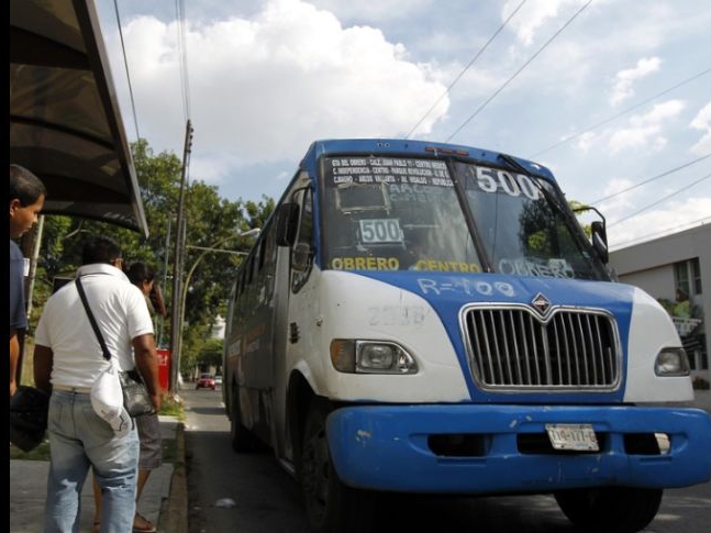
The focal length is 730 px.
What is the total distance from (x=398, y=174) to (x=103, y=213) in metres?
7.59

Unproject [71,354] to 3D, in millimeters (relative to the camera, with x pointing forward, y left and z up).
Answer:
(3404, 1308, -405)

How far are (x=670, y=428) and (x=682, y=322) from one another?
929 inches

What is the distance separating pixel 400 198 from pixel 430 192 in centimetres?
23

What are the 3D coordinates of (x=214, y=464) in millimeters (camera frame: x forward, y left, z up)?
(9187, 1755, -2468)

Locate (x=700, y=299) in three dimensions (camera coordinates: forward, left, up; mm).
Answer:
(25380, -11999, -1145)

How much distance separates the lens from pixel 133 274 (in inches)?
215

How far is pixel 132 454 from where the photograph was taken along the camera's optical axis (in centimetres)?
334

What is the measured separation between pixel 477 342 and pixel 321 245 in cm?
127

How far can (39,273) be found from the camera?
32.7 m

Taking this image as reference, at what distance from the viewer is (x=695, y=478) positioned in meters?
4.21

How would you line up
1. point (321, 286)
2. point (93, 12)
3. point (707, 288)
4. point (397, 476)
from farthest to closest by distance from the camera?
point (707, 288)
point (93, 12)
point (321, 286)
point (397, 476)

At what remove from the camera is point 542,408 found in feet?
13.1

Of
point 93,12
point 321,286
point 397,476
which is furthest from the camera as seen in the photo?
point 93,12

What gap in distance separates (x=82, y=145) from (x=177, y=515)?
5.35 m

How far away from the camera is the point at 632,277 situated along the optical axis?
28.8 m

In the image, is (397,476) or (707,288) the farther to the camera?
(707,288)

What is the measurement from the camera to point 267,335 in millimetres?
6554

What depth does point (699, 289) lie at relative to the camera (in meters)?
25.5

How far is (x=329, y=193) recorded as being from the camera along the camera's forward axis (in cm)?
510

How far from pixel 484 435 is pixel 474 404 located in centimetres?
18

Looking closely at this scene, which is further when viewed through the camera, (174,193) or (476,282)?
(174,193)

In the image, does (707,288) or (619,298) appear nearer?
(619,298)
